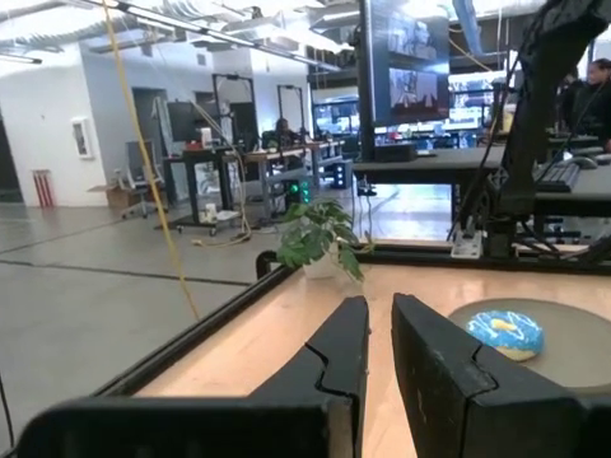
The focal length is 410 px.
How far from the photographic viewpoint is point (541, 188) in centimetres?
102.7

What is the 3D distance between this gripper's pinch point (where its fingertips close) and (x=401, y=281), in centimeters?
60.7

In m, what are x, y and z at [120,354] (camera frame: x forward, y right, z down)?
(2.100, -0.914, 0.623)

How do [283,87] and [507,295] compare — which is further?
[283,87]

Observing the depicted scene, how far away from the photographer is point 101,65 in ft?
16.958

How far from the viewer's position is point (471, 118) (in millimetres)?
3897

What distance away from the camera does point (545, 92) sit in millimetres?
549

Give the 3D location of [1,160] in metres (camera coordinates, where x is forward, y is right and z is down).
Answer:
(5.451, -3.811, -0.856)

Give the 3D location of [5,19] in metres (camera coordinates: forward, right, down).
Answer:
(4.873, -3.351, -2.349)

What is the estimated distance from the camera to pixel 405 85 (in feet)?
4.445

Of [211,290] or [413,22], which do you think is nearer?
[413,22]

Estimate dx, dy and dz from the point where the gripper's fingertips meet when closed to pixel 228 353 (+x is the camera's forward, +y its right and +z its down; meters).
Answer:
(0.407, -0.113, 0.133)

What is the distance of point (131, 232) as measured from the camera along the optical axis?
4.589 metres

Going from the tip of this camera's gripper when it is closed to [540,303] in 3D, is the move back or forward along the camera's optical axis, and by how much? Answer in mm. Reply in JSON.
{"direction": "forward", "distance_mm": 415}

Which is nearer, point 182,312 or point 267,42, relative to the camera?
point 182,312

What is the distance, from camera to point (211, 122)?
4334 mm

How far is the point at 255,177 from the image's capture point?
14.695 ft

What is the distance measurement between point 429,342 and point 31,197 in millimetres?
6552

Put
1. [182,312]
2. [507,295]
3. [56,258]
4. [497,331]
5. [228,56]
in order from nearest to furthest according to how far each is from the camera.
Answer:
[497,331] < [507,295] < [182,312] < [56,258] < [228,56]

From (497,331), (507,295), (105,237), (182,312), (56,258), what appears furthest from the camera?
(105,237)

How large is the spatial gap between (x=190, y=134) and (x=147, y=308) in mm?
2509

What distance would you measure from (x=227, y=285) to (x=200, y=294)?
190 millimetres

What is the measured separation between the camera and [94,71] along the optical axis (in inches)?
201.73

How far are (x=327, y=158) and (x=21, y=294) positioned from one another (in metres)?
3.085

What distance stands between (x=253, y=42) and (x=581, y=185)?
14.696ft

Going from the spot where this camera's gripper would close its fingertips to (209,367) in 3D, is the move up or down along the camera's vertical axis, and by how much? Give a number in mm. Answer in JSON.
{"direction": "down", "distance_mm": 141}

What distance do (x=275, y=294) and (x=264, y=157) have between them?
3.702 meters
